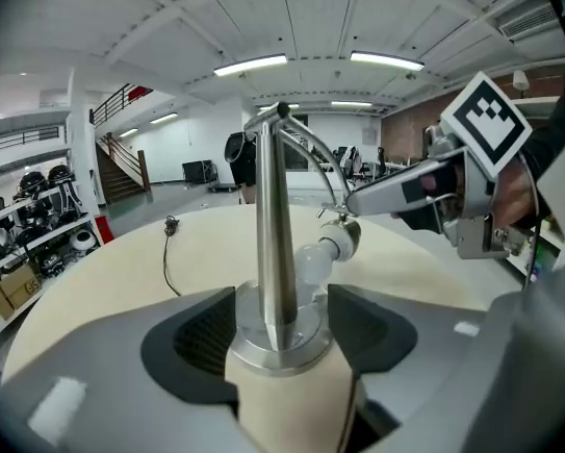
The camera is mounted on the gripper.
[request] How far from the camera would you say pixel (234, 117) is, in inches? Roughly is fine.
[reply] 150in
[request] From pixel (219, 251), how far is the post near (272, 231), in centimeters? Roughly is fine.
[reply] 29cm
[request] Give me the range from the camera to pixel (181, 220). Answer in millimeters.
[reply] 556mm
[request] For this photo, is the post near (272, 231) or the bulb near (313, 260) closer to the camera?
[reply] the post
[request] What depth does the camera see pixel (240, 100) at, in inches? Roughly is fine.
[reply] 142in
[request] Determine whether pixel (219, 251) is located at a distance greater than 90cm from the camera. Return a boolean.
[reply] false
